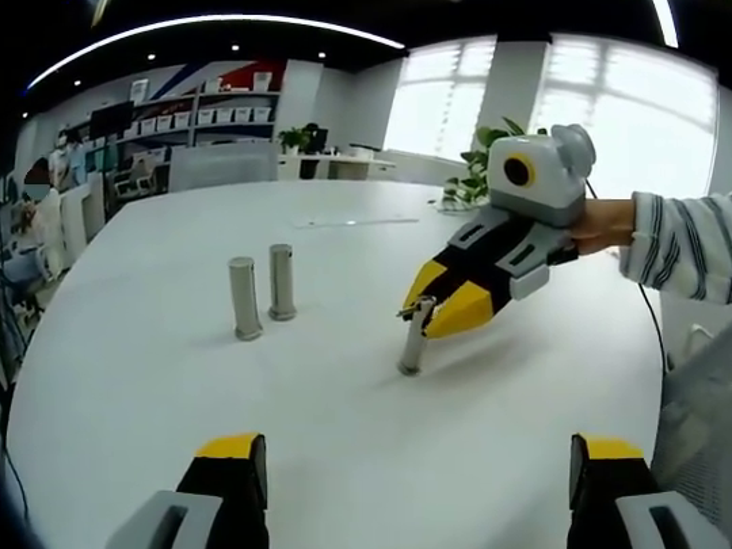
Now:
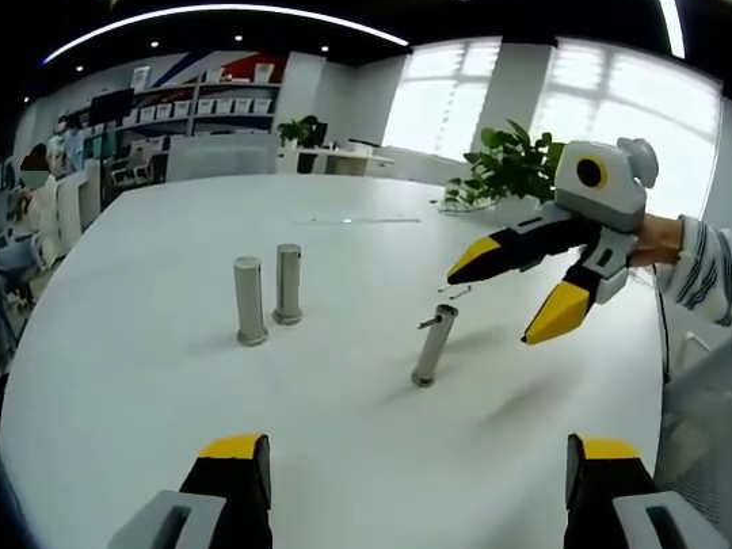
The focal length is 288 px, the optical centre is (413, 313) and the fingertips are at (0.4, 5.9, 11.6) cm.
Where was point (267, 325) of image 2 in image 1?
[261, 321]
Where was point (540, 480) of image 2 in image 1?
[545, 477]
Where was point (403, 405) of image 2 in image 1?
[395, 398]
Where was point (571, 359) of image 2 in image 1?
[567, 352]
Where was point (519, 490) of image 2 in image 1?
[522, 487]
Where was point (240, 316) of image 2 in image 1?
[236, 314]
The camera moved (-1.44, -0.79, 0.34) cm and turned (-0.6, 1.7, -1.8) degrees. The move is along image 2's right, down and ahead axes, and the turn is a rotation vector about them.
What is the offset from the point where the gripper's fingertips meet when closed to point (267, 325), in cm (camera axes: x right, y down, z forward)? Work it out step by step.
Match in image 1: (261, 321)
Lens distortion: too large to triangulate
Estimated depth ≈ 21.9 cm
Right of the camera ≈ -12.3 cm
Down from the camera ≈ 1.0 cm
Offset = (right, down, depth) − fingertips = (-12.3, 1.0, 21.9) − (0.4, 5.9, 11.6) = (-12.7, -4.9, 10.3) cm
Between the fingers? no
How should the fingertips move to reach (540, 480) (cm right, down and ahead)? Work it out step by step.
Match in image 1: (545, 477)
Lens distortion: too large to triangulate
Estimated depth ≈ 15.4 cm
Right of the camera ≈ 8.4 cm
Down from the camera ≈ 11.1 cm
Offset = (right, down, depth) − fingertips = (8.4, 11.1, 15.4) − (0.4, 5.9, 11.6) = (8.0, 5.2, 3.8) cm
Between the fingers? no
